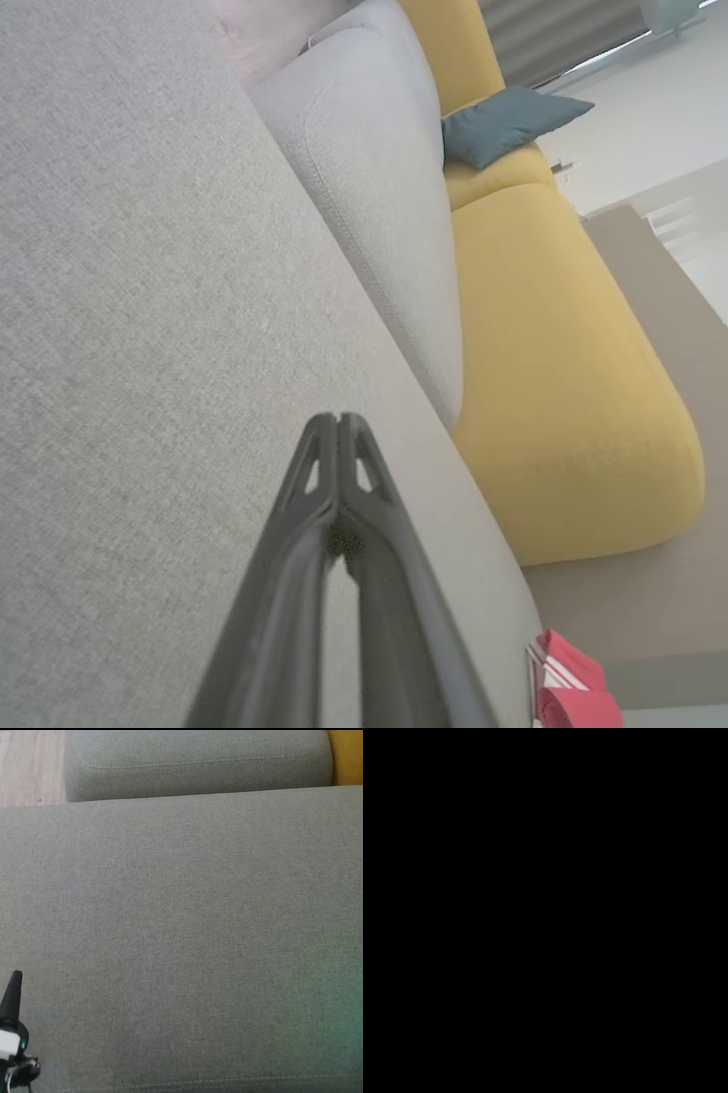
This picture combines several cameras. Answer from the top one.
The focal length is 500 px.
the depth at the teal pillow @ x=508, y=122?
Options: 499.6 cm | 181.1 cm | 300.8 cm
181.1 cm
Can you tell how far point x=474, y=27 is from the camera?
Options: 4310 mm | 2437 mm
2437 mm
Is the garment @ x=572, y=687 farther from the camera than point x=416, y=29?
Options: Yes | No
No
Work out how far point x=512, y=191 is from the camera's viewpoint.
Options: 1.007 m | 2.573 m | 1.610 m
1.610 m
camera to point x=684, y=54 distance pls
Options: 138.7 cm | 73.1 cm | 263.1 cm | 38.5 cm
263.1 cm
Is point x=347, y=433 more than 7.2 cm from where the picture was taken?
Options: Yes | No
Yes
